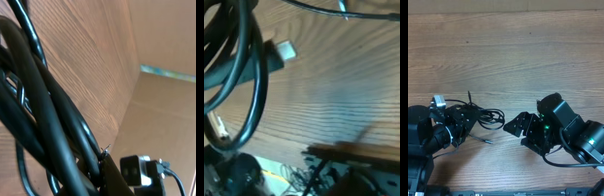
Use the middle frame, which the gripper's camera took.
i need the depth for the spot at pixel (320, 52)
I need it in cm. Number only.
40.0
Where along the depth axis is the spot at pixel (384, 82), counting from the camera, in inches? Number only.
13.3
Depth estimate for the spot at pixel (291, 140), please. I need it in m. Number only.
0.597
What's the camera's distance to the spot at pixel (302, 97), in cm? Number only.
49.0
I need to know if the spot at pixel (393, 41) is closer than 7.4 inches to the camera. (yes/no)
no
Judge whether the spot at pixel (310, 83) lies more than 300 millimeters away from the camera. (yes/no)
yes
